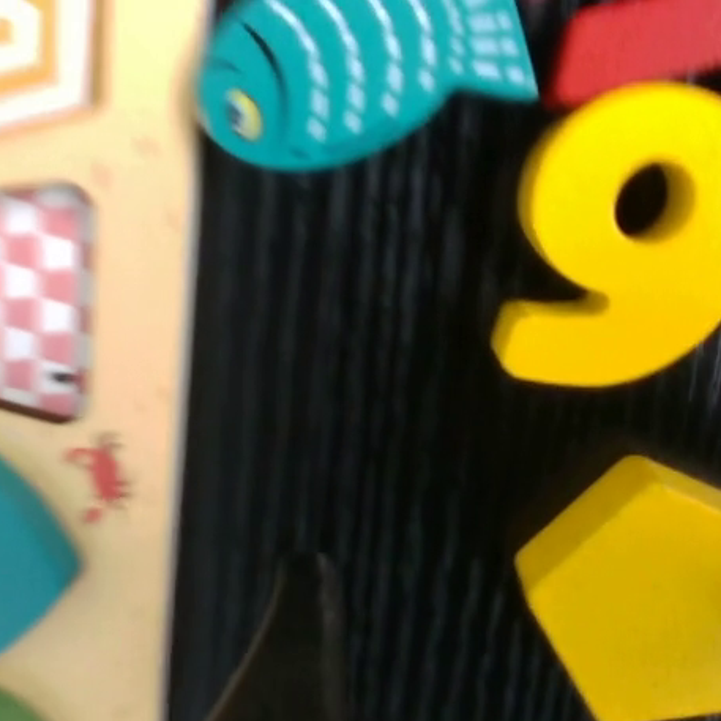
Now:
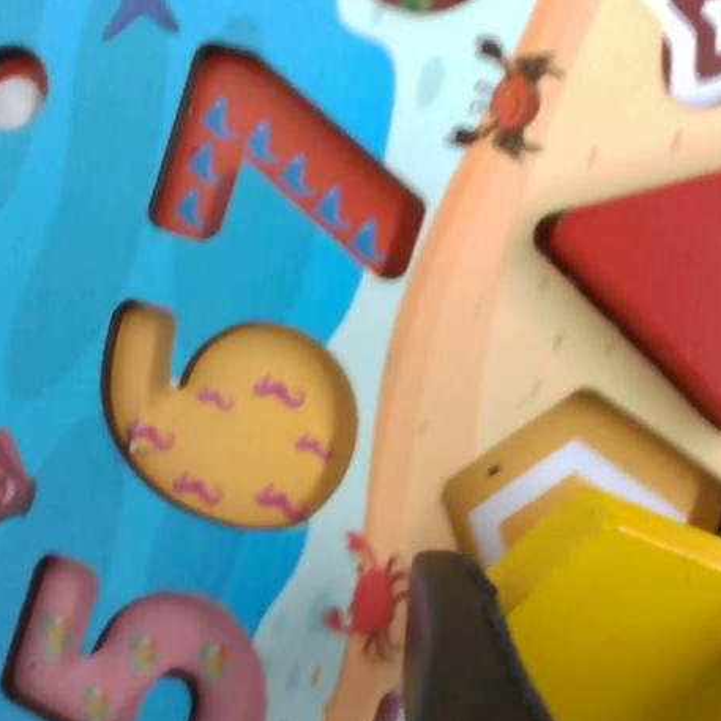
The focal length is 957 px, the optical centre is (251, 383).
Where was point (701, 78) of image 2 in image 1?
out of view
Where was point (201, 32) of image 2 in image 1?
out of view
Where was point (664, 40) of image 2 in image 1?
out of view
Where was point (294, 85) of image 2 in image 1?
out of view
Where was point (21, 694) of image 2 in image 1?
out of view
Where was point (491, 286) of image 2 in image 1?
out of view
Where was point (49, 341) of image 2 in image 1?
out of view
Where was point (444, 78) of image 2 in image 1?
out of view
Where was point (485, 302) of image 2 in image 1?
out of view
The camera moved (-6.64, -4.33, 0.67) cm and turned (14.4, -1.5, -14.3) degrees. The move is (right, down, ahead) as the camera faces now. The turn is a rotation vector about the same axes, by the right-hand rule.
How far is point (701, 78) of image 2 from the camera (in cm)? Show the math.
Same point in image 1: out of view, so can't triangulate
Estimated depth ≈ 13.0 cm
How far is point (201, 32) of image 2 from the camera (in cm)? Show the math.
Same point in image 1: out of view, so can't triangulate
Estimated depth ≈ 14.2 cm
